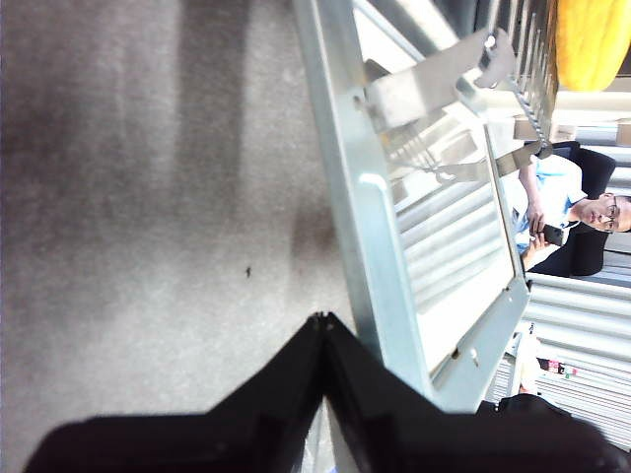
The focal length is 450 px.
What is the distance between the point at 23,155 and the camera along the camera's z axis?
4.28 inches

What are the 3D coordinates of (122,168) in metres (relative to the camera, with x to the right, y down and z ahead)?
(-0.059, -0.020, 0.132)

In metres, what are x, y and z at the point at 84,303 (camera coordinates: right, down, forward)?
(-0.068, 0.019, 0.129)

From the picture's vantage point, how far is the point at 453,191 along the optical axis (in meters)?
0.34

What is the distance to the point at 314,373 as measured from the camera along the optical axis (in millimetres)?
101

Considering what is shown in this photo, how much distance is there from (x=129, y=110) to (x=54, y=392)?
0.272 ft

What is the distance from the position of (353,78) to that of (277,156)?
0.07 m

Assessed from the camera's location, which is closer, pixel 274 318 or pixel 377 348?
pixel 377 348

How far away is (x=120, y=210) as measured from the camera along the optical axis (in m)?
0.13

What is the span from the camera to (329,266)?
253 mm

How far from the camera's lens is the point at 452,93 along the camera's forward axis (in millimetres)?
184

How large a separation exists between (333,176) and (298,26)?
44mm

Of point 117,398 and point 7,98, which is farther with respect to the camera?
point 117,398

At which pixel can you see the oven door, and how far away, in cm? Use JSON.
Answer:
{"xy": [434, 246], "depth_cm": 29.9}

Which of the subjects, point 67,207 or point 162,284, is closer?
point 67,207

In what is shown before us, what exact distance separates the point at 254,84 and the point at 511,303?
0.26 meters

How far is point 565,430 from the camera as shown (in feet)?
0.18

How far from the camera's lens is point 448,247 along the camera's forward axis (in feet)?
1.03
